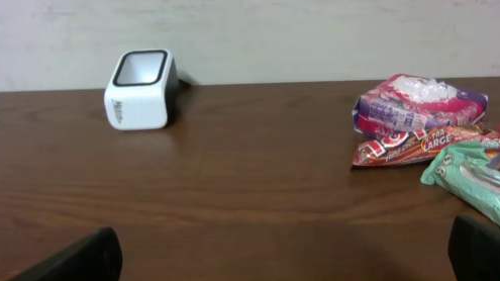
How far is it from the fingertips to the pink bag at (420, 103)? -> 13.3 inches
How far is it from the fingertips to the red-orange bar? -> 12.0 inches
How far is it from the fingertips to the teal packet? -> 10.7 inches
How far is it from the fingertips to the white barcode scanner? -> 16.6 inches
